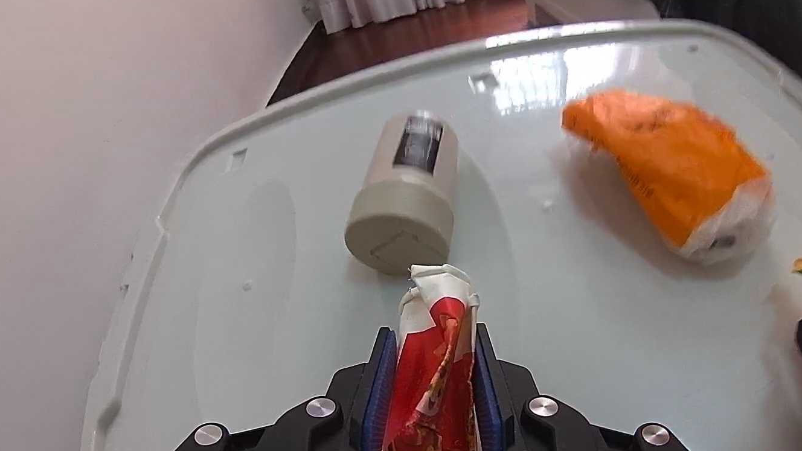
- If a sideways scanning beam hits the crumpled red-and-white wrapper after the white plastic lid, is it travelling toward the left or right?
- Right
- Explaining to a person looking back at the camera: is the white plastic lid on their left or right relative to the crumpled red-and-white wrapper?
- Right
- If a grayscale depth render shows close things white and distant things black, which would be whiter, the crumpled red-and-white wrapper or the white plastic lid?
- The crumpled red-and-white wrapper
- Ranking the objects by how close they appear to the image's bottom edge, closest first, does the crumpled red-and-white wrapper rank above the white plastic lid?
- Yes
